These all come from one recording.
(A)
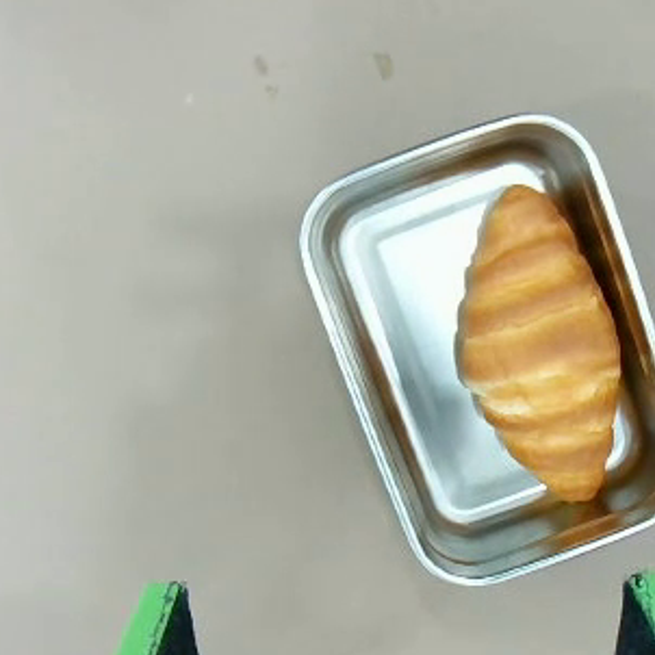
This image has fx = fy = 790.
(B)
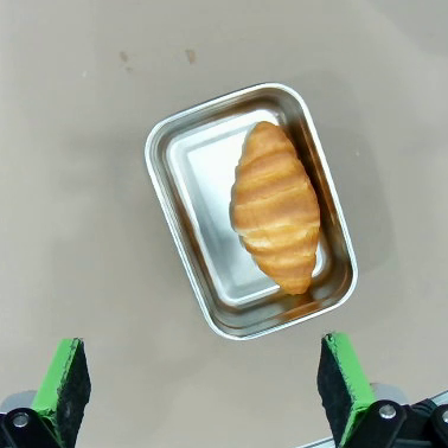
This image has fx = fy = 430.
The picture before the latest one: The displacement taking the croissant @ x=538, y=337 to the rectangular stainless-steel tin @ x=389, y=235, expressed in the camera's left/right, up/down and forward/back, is 63 millimeters left, 50 millimeters up and 36 millimeters forward.
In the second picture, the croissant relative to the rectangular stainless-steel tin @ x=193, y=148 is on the right.
